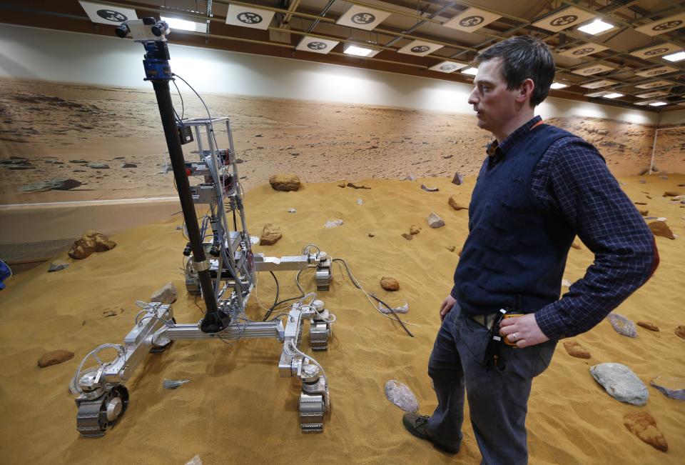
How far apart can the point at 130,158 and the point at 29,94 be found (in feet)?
4.34

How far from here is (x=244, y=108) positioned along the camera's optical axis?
528 centimetres

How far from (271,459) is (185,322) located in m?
1.64

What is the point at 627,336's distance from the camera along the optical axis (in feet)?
9.70

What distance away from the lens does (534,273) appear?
3.53 ft

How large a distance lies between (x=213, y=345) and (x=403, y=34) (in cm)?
552

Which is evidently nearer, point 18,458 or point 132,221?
point 18,458

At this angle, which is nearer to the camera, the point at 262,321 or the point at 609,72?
the point at 262,321

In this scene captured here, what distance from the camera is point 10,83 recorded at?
154 inches

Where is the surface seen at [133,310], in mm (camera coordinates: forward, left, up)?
(2941, 2098, -779)

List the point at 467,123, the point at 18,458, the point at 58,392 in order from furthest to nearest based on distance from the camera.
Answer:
the point at 467,123 → the point at 58,392 → the point at 18,458

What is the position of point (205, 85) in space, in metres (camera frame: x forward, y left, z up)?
(4.94, 2.30, 2.47)

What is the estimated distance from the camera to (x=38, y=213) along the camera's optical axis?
4.13 metres

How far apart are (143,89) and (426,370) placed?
18.1 ft

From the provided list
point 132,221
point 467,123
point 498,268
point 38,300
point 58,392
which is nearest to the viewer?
point 498,268

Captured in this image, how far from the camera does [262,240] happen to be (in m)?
4.10

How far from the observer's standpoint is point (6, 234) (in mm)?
3947

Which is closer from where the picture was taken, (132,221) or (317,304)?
(317,304)

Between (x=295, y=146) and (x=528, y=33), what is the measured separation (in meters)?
5.33

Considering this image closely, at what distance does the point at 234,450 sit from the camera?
68.1 inches

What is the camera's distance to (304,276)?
11.6 feet

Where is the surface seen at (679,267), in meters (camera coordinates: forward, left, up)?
(4.45, -5.11, -0.53)

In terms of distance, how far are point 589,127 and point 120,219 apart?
13665 millimetres
